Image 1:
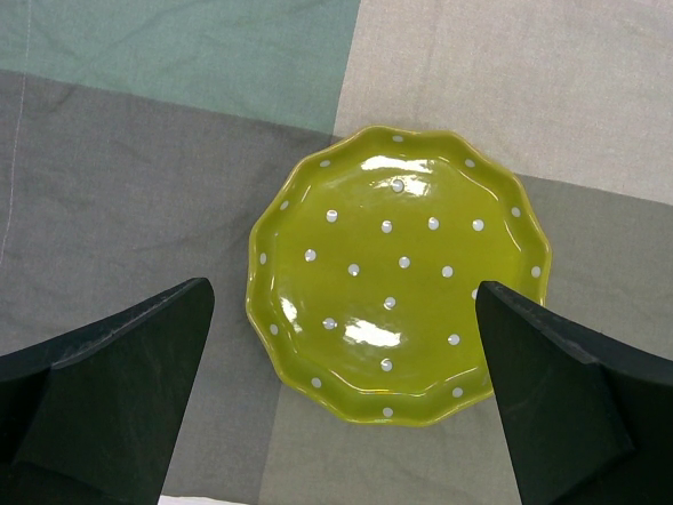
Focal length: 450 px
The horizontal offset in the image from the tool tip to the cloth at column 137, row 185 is fourteen centimetres to the left.
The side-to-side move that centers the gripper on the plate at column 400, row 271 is three centimetres to the right.
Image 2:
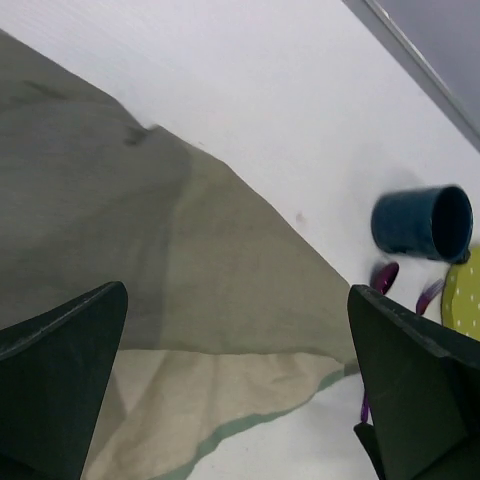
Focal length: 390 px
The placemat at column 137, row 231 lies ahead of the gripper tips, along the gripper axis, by ten centimetres.
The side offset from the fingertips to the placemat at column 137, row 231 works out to eight centimetres to the left.
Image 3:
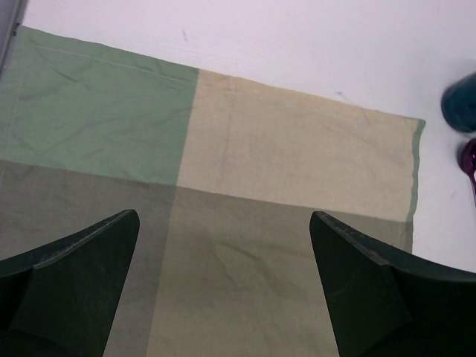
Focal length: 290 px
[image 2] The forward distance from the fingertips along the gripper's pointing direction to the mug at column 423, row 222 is twenty-one centimetres.
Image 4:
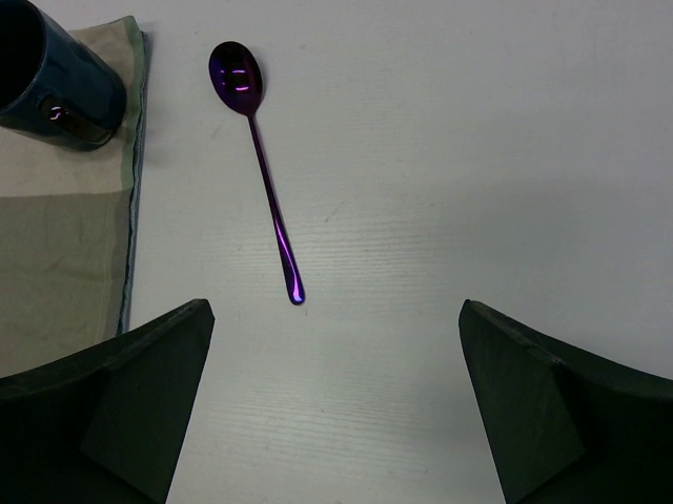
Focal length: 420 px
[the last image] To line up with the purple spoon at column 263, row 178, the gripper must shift left.
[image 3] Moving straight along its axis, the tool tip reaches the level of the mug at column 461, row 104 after twenty-six centimetres.
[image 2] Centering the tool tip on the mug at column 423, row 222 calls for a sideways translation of nineteen centimetres to the right.
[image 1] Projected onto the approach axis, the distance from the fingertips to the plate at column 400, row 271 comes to nine centimetres.
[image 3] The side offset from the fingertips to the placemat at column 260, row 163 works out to four centimetres to the right.
